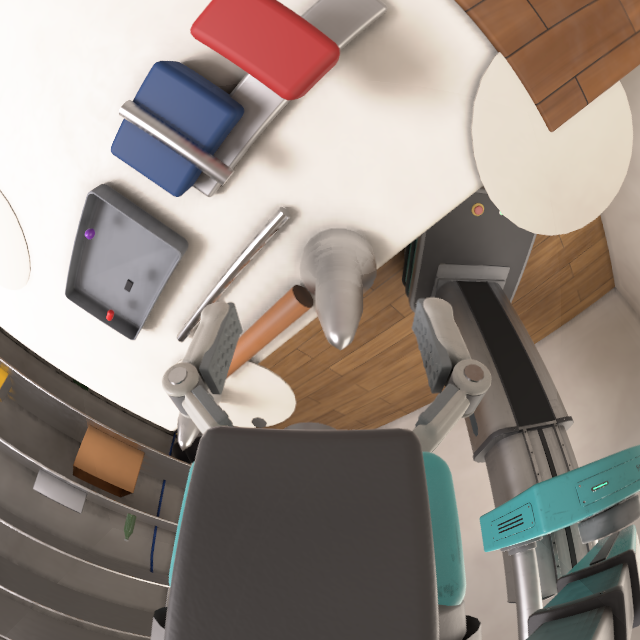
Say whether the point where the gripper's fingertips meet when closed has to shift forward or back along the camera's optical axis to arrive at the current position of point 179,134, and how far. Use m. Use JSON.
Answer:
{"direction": "forward", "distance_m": 0.099}

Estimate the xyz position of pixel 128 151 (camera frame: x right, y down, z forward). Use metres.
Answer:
(-0.187, -0.165, 0.228)

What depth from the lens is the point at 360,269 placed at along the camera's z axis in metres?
0.325

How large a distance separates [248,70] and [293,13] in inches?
1.82

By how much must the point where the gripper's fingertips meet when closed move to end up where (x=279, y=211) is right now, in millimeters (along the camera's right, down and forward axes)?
(-46, -114, 194)

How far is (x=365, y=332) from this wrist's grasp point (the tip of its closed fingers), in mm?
1599

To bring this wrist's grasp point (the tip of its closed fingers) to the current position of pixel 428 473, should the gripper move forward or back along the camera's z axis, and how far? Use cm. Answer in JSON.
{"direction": "back", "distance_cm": 6.8}

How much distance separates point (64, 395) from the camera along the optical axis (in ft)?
6.689

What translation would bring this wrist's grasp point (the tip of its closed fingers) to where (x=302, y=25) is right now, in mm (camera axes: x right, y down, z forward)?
(-12, -167, -1)

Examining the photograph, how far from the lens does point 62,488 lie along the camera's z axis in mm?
1236

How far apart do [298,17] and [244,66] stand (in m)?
0.045

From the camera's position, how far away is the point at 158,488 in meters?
2.245

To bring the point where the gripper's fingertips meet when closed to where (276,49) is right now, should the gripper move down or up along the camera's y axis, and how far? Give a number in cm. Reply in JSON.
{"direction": "up", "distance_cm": 15.5}

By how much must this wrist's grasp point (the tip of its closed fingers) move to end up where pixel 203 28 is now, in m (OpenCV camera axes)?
(-0.072, -0.172, -0.005)

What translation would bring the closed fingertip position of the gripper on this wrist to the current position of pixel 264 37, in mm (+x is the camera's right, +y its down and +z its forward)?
(-35, -162, 3)

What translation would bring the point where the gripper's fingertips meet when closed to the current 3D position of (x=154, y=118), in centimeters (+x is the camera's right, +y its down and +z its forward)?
(-15.0, -17.7, 8.5)

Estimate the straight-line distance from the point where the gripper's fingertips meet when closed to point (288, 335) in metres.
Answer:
0.349

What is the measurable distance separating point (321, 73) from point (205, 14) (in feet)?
0.278

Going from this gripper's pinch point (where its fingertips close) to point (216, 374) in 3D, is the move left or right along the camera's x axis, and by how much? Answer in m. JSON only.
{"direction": "left", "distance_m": 0.037}

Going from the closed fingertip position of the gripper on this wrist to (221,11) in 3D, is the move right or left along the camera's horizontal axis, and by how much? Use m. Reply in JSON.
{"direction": "left", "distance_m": 0.060}
